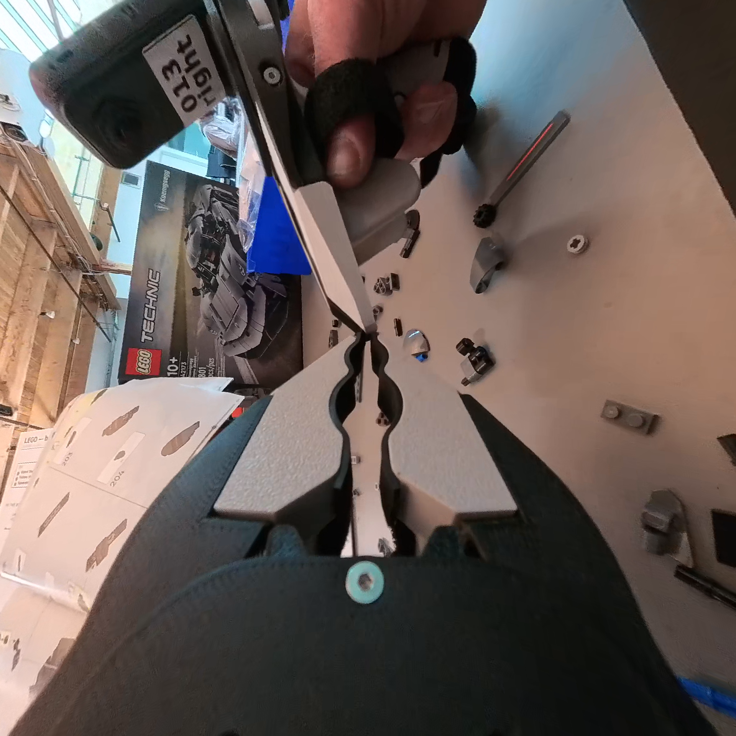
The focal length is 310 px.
Operator: Measure how far point [294, 312] and point [535, 309] are from each other. (in centimeters) Roughly is fine. Just the number.
Robot: 48
Operator: Estimate the true distance between point [421, 396] and point [507, 222]. (in centimeters) Roughly is fine. Just the number.
Robot: 14
Operator: At what distance from the camera does point [214, 620] appear (centimeters)? Roughly is fine. Just the number.
Robot: 5
Operator: Camera-wise, point [294, 312] or point [388, 232], which is closer?
Robot: point [388, 232]
Operator: camera to point [507, 222] distance pls
(in centimeters) Roughly is fine. Just the number.
Robot: 18
Operator: Camera-to-point [188, 573] range (centimeters)? Roughly is fine. Just the number.
Robot: 5
